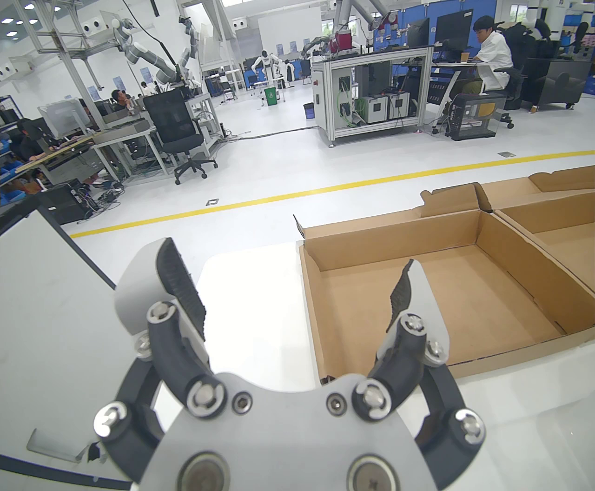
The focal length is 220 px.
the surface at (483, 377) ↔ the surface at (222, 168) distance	3291 mm.
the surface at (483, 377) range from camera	237 mm.
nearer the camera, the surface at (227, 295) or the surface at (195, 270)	The surface at (227, 295).
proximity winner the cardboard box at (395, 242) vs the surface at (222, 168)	The cardboard box at (395, 242).
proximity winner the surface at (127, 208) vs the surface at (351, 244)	The surface at (351, 244).
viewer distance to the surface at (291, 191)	2218 mm.
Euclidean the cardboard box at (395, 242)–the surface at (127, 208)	3220 mm.
